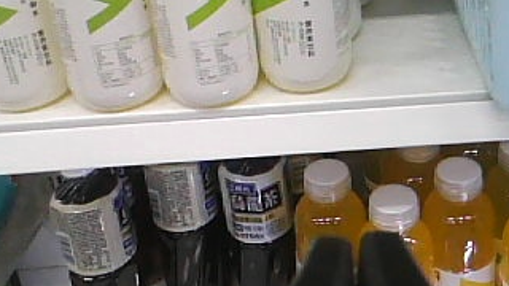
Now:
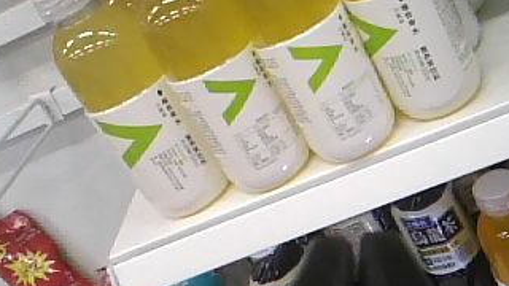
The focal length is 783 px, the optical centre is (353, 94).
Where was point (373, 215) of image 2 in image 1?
[199, 167]
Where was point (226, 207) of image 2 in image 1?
[57, 115]
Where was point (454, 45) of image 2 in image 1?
[336, 29]
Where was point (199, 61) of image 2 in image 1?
out of view
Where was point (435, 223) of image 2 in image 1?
[257, 192]
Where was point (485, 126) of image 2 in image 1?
[340, 113]
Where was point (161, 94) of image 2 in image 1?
out of view
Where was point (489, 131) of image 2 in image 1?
[342, 119]
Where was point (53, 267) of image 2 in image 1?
out of view
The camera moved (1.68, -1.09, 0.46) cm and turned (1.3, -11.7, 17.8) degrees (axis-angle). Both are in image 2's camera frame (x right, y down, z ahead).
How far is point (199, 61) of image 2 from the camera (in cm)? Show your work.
Match in image 1: out of view, so can't triangulate
Depth by eye: about 50.5 cm
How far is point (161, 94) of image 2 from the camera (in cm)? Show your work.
Match in image 1: out of view, so can't triangulate
Depth by eye: about 53.4 cm
